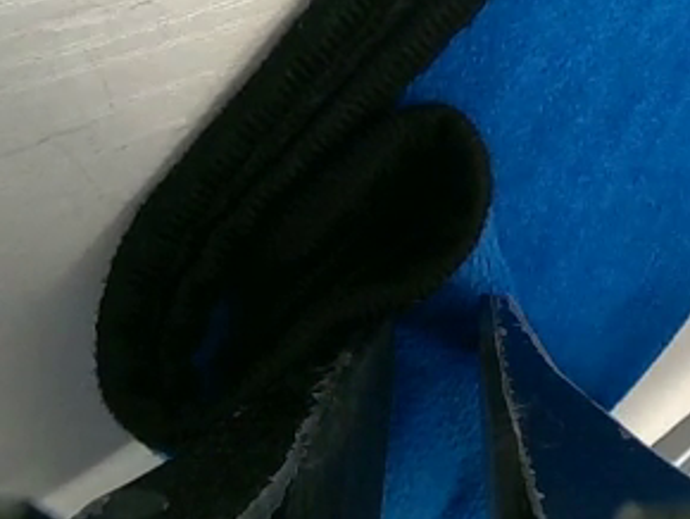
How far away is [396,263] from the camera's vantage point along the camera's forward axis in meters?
0.138

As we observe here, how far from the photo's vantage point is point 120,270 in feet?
0.409

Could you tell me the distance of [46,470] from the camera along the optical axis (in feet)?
0.458

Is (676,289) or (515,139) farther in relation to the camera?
(676,289)

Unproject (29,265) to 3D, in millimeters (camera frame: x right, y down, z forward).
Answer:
(-37, 0, 119)

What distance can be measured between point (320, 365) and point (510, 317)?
2.9 cm

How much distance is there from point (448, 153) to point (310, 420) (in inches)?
2.13

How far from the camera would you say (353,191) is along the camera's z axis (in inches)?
5.09

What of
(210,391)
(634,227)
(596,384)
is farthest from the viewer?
(596,384)

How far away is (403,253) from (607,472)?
64 mm

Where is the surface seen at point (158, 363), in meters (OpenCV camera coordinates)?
(-0.025, 0.014, 0.134)

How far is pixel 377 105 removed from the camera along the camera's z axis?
0.418ft

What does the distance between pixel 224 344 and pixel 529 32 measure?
0.064 m

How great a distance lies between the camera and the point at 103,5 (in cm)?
10.4

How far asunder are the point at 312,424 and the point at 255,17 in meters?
0.051

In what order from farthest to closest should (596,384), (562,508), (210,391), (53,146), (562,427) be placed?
(596,384)
(210,391)
(53,146)
(562,427)
(562,508)

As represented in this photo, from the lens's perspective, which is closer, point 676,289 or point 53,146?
point 53,146

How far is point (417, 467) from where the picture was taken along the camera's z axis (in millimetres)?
165

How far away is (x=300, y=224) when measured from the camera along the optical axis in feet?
0.424

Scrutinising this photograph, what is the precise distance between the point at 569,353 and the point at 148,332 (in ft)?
0.329

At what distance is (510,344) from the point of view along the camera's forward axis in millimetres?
118

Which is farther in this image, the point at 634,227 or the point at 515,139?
the point at 634,227

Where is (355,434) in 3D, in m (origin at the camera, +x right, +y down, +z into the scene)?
(0.001, 0.017, 0.095)
